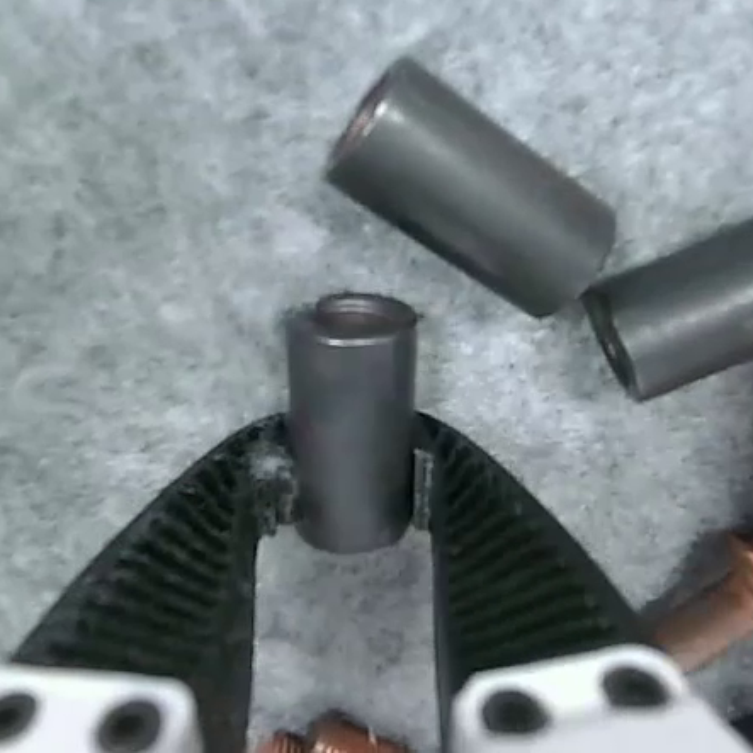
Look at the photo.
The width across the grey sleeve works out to 19 mm.
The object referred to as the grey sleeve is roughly 41 mm long.
